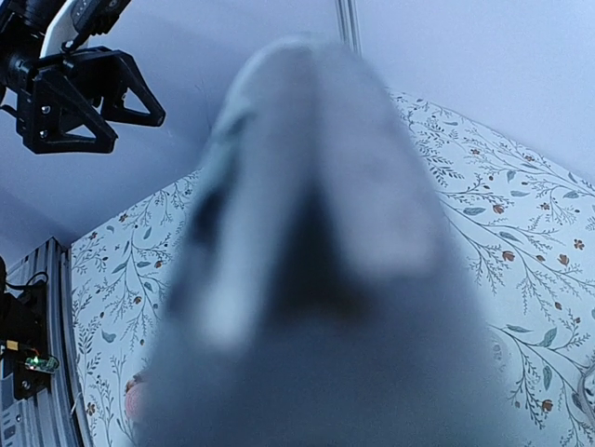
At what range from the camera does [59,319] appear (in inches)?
13.57

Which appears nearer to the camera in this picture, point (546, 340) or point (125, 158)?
point (546, 340)

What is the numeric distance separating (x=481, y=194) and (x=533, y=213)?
76 mm

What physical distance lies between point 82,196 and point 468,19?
719 millimetres

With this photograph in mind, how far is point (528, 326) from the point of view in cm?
23.5

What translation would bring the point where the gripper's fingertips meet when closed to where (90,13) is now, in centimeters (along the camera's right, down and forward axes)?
(-15.5, -20.6, 7.0)

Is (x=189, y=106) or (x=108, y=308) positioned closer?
(x=108, y=308)

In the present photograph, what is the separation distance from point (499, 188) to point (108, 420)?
53.9 cm

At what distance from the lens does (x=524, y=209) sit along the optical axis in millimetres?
332

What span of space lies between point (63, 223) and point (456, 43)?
30.16 inches

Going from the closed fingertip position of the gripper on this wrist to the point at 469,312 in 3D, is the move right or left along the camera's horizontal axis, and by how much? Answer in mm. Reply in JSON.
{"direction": "right", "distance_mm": 160}

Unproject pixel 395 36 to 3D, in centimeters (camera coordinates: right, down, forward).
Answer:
(19.1, -36.6, 53.4)

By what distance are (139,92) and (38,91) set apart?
93 millimetres

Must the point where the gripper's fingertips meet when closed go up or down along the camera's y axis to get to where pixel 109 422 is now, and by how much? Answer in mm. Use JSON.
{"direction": "down", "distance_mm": 150}

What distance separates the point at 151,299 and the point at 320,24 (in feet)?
1.95

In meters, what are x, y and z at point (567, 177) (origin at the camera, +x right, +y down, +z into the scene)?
(0.402, -0.067, 0.352)

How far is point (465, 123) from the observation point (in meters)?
0.49

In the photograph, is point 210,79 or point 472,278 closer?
point 472,278

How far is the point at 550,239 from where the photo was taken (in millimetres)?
292

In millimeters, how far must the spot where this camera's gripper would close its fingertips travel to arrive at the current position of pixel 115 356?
303

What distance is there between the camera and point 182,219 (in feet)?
1.44

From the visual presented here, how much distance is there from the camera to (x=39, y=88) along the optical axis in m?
0.15

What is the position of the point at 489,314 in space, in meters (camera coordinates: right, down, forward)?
(0.181, 0.088, 0.255)

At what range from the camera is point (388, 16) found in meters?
0.51

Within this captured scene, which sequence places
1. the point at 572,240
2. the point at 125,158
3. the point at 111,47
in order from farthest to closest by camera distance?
1. the point at 125,158
2. the point at 111,47
3. the point at 572,240

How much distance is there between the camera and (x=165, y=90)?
0.48m

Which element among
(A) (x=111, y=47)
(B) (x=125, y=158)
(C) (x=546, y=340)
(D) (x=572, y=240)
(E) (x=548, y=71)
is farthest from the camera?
(B) (x=125, y=158)
